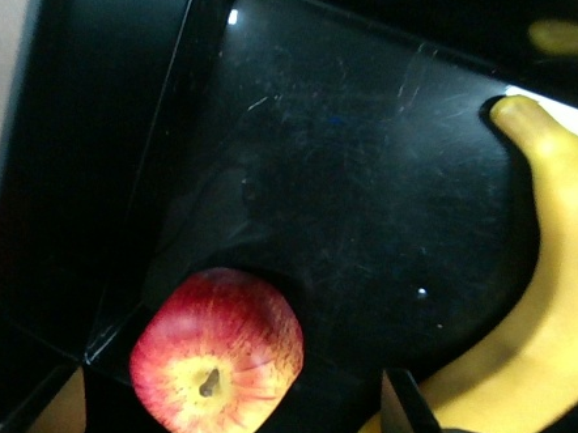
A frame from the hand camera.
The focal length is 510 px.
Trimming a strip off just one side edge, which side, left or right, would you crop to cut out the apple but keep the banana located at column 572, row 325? left
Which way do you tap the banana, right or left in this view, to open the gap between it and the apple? right
